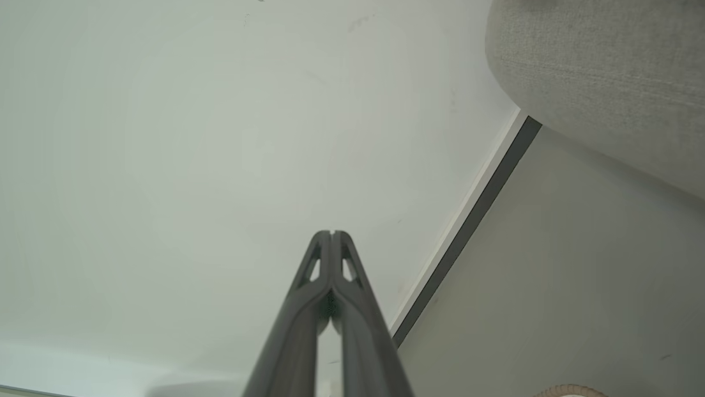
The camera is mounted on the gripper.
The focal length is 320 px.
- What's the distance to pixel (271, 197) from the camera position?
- The depth is 674 millimeters.
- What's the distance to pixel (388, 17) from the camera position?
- The depth is 548 millimeters.
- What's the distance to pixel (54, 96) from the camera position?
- The depth is 524 millimeters.
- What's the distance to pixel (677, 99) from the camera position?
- The depth is 174 millimeters.
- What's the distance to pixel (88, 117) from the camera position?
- The depth is 550 millimeters.
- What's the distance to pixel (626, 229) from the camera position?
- The depth is 472 millimeters.
